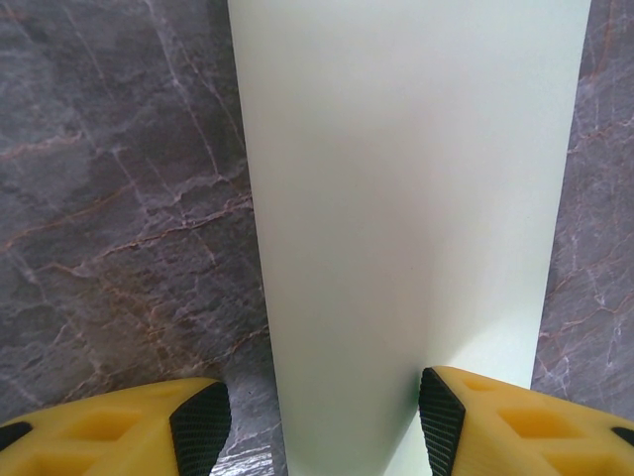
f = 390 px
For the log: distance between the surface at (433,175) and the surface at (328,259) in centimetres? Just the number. 3.1
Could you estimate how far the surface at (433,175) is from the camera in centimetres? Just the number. 8.9
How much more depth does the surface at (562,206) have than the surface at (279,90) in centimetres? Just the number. 3.5
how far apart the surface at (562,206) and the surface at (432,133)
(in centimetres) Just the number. 5.1
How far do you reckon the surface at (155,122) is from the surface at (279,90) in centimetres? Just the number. 2.3
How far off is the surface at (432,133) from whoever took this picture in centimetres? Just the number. 8.6
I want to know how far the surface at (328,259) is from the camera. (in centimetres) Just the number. 8.6
